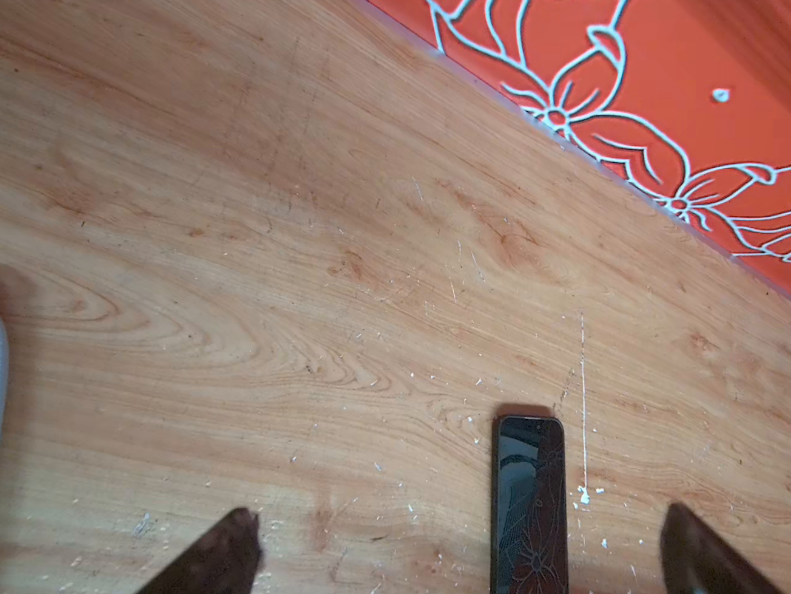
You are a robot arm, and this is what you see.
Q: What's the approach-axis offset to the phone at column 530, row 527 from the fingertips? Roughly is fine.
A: about 6 inches
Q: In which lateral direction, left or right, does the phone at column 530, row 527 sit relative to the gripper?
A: right
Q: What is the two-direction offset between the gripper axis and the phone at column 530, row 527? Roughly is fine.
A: right by 3 inches, then down by 9 inches
